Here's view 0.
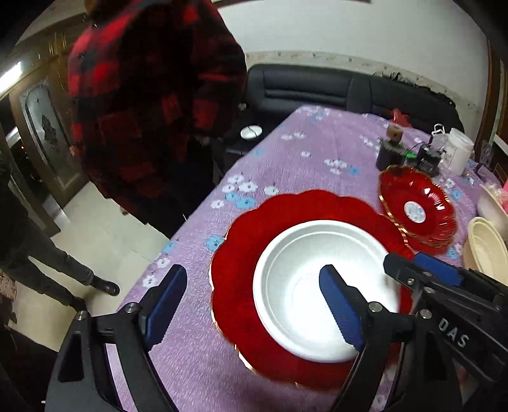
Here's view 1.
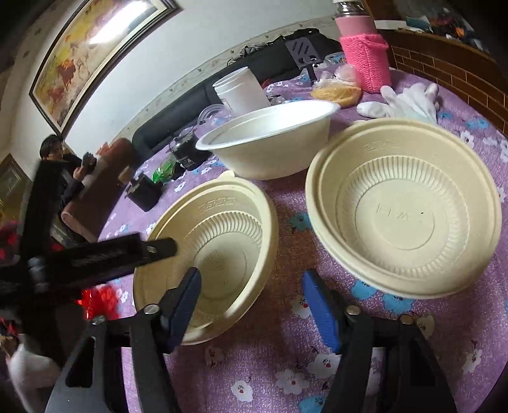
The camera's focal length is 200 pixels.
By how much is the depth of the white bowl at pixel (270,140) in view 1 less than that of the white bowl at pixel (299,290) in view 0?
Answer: 3.5 cm
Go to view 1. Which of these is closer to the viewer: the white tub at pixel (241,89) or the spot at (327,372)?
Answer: the spot at (327,372)
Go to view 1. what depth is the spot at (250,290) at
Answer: 9.9 cm
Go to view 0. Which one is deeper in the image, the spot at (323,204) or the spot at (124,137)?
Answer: the spot at (124,137)
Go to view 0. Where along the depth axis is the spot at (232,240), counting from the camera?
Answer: 19.0 cm
